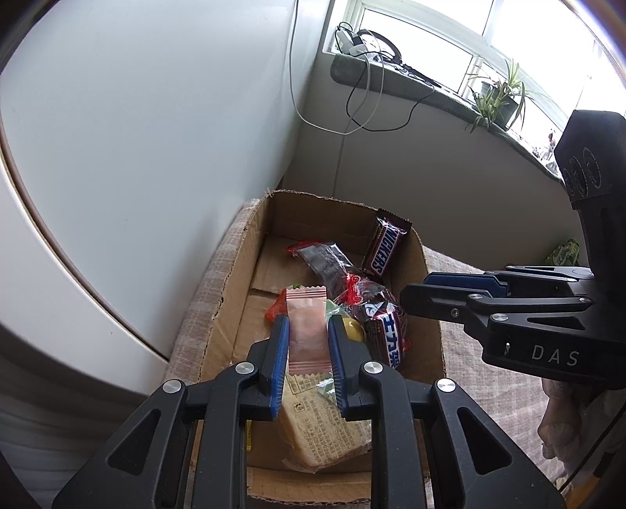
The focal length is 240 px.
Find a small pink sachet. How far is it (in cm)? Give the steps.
Position in the image: (307, 333)
Edge pixels: (305, 287), (310, 373)
Size in the image = sqrt((310 - 305)**2 + (373 - 287)**2) = 86 px
Physical size ~ 4.6 cm
Distance from the camera = focal length * physical size / size in the image = 240 * 4.6 / 86 = 12.8 cm
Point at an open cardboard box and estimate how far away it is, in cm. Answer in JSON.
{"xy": [235, 274], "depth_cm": 18.3}
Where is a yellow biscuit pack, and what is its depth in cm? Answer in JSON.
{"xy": [325, 427], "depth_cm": 13.3}
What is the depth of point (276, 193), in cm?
24.1
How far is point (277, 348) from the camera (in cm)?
9.0
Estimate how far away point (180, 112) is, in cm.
11.8
